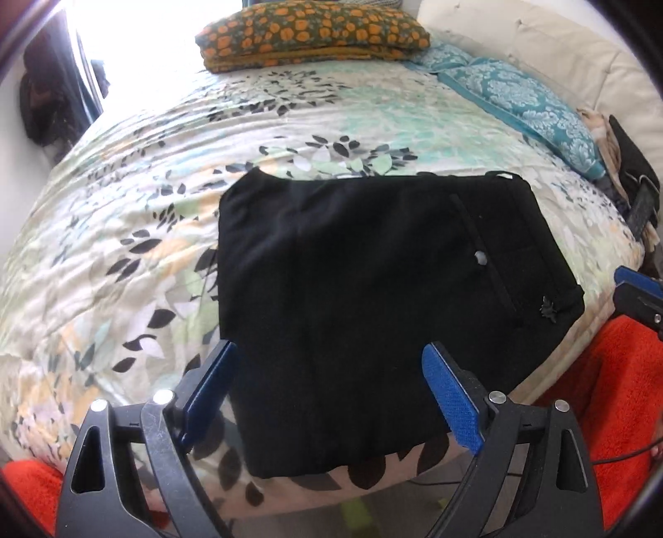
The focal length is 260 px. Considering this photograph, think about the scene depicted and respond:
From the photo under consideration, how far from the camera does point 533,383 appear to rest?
0.17 metres

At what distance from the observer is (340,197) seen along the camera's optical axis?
8.13 inches

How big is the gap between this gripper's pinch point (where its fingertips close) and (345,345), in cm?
2.5

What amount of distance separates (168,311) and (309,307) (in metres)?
0.14

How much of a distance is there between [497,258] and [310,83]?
72.3 cm

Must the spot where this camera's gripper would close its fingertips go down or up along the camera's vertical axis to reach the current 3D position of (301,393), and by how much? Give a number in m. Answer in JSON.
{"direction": "down", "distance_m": 0.036}

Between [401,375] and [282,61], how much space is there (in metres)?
1.11

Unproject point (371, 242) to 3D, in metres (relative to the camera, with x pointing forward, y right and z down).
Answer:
(0.180, 0.032, -0.022)

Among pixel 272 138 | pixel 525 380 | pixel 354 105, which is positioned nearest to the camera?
pixel 525 380

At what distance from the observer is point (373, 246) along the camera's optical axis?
0.18 meters

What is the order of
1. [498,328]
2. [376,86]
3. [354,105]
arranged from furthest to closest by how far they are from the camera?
[376,86] > [354,105] > [498,328]

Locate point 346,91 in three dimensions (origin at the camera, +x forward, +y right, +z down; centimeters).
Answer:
(55.0, 4.9, -48.2)

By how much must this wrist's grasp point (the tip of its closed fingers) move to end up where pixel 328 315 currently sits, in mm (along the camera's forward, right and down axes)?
(29, 1, -8)

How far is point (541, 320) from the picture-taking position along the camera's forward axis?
144 mm

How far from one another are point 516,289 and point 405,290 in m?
0.09

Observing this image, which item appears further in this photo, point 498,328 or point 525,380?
point 525,380

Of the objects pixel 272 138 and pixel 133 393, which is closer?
pixel 133 393

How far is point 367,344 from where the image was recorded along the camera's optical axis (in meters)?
0.15

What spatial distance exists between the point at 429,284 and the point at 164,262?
0.811ft

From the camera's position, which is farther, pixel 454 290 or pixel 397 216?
pixel 397 216

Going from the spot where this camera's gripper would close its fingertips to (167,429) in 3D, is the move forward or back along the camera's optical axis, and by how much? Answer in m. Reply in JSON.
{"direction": "back", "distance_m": 0.079}

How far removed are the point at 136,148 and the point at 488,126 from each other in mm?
827

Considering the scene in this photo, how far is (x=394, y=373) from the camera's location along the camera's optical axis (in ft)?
0.46

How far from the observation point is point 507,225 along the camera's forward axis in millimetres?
185

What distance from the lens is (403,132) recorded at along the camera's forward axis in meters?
0.41

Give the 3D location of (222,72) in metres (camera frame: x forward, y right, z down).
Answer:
(0.726, -0.425, -0.815)

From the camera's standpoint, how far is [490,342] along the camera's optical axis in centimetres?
14.1
